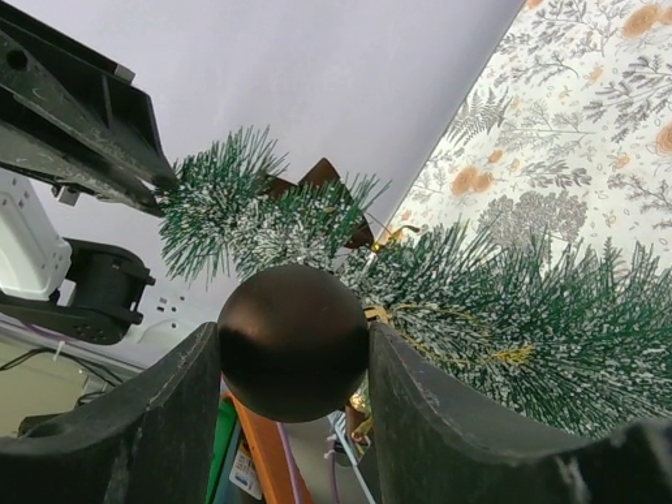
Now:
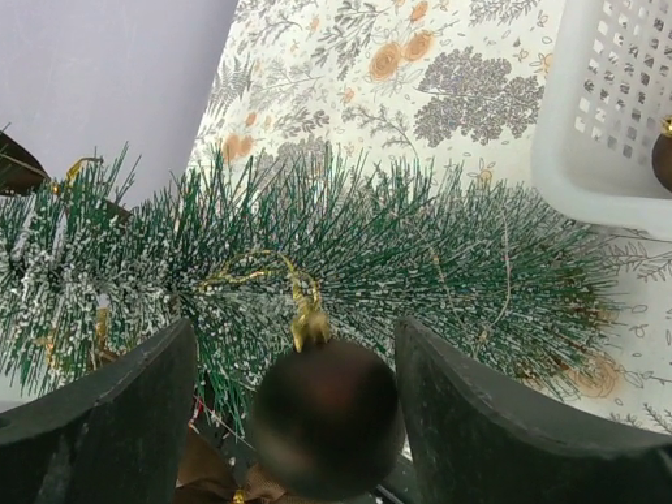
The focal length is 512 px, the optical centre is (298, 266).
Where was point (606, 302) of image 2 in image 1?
out of view
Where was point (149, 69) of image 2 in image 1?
[399, 86]
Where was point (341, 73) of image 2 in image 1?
[618, 135]
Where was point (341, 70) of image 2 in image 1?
[619, 132]
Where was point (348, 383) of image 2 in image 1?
moved
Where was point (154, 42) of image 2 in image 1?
[410, 60]
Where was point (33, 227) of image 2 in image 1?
moved
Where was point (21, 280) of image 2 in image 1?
moved
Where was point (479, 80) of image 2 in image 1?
out of view
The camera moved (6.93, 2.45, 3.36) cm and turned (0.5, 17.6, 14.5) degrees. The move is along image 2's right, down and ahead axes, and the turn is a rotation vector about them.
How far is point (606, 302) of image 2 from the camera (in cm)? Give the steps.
Same point in image 1: out of view, so can't triangulate
Estimated depth ≈ 31.6 cm
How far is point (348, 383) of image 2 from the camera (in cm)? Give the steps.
Same point in image 1: it moved, so can't triangulate
Estimated depth ≈ 13.3 cm
